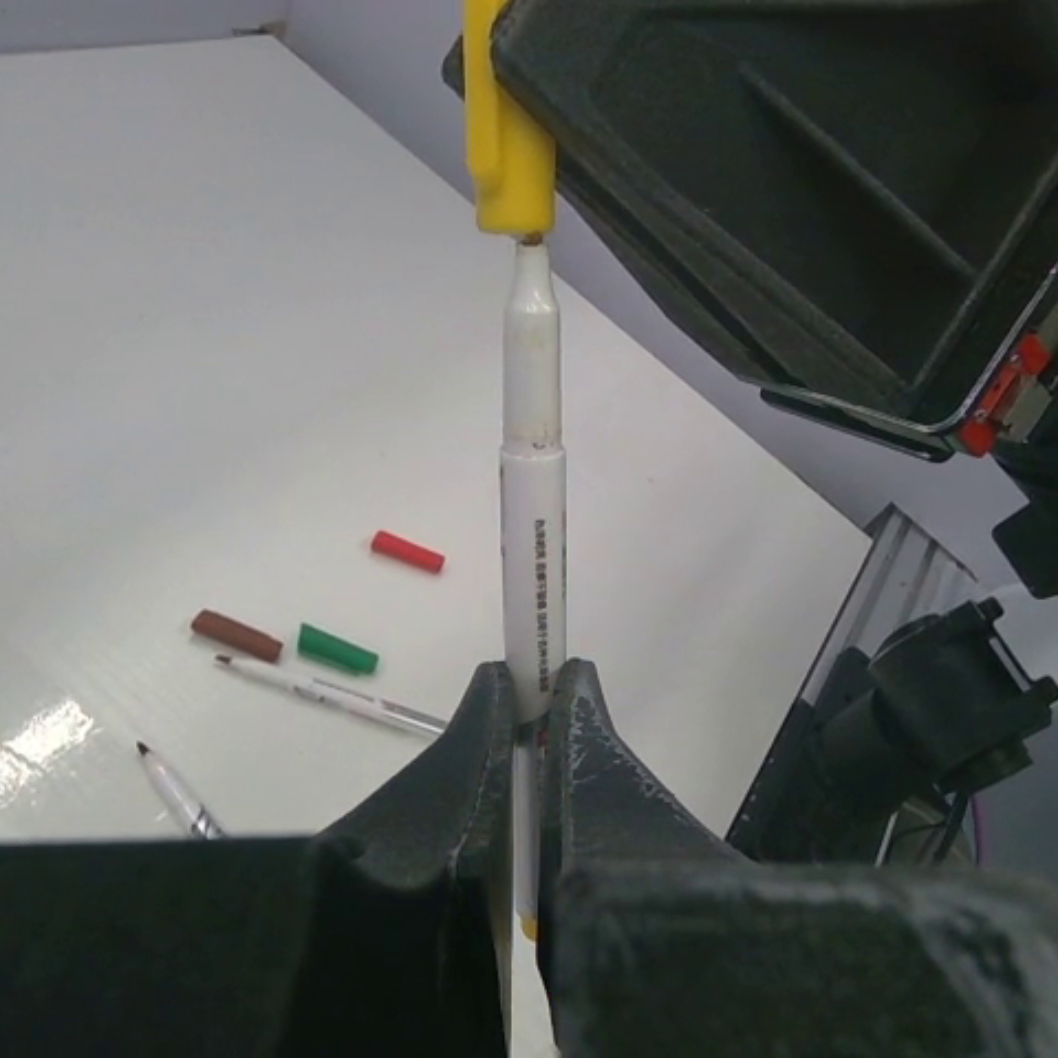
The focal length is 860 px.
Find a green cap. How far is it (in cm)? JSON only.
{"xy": [320, 644], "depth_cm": 42.3}
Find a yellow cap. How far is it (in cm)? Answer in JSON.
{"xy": [512, 155], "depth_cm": 11.0}
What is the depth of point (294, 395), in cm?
52.5
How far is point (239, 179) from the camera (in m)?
0.63
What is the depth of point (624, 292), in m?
0.77
